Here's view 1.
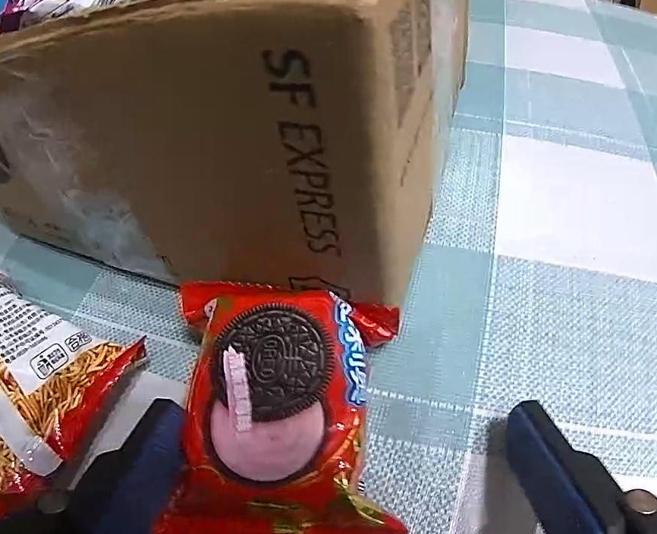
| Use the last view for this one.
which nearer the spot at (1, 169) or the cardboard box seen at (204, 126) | cardboard box seen at (204, 126) |
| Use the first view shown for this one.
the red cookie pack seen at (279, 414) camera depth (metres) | 0.102 |
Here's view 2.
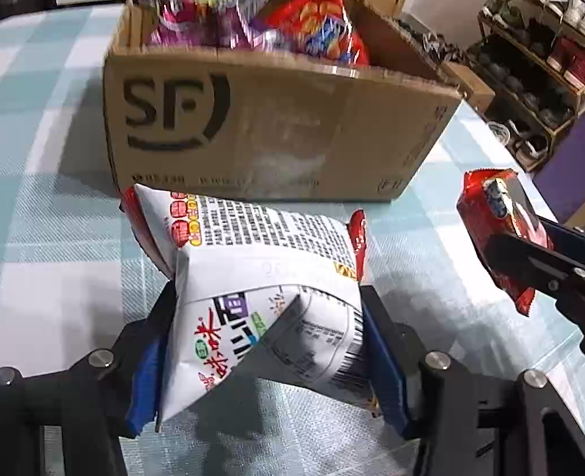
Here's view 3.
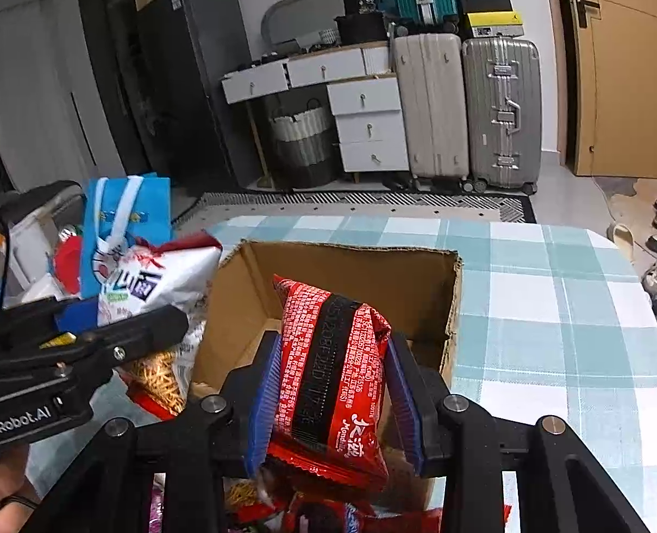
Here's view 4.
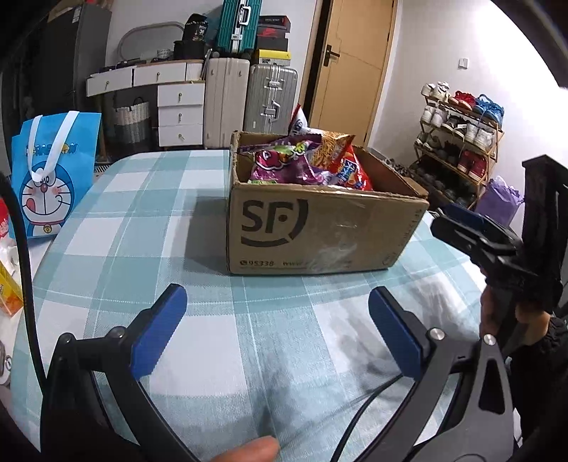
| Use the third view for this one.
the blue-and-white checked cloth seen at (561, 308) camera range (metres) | 0.287 |
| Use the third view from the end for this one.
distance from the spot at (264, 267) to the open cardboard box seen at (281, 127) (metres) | 0.107 |
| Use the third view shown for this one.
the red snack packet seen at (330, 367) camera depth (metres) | 0.117 |
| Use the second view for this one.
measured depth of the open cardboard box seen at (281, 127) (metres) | 0.180 |
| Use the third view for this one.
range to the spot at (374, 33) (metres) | 1.366 |
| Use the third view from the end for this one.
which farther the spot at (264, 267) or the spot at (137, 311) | spot at (137, 311) |
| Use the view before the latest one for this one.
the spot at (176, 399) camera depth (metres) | 0.174 |
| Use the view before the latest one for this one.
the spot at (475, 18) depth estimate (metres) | 1.158 |
